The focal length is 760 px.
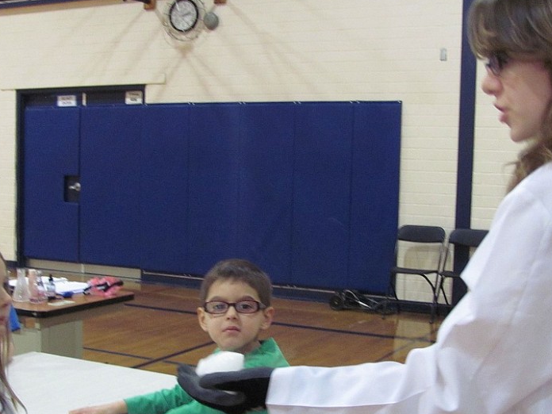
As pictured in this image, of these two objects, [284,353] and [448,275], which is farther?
[448,275]

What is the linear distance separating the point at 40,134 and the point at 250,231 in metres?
3.41

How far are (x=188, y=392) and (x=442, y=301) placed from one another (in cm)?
678

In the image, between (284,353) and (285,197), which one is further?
(285,197)

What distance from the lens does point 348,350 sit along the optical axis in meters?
5.95

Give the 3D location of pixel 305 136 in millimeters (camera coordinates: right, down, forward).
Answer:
(327, -768, 8316)

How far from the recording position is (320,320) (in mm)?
7237

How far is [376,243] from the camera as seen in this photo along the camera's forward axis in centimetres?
798

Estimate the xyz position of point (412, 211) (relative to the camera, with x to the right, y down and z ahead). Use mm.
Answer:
(1425, 46, 7886)

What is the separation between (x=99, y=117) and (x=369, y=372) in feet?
29.4

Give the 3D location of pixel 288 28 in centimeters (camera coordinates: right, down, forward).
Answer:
(14, -198, 846)

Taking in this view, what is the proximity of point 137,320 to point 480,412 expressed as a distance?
20.7ft

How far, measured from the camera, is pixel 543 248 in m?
0.93

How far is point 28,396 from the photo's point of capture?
2184 mm

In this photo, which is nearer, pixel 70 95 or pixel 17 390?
pixel 17 390

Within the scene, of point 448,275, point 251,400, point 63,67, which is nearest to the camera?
point 251,400

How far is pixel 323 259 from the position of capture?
823 centimetres

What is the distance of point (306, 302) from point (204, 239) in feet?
4.91

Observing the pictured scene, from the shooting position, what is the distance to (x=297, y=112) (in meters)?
8.33

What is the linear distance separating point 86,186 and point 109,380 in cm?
773

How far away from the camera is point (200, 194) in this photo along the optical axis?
8.97m

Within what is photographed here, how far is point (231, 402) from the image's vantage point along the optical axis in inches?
44.3

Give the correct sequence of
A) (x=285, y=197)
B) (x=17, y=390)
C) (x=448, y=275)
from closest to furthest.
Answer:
(x=17, y=390) → (x=448, y=275) → (x=285, y=197)
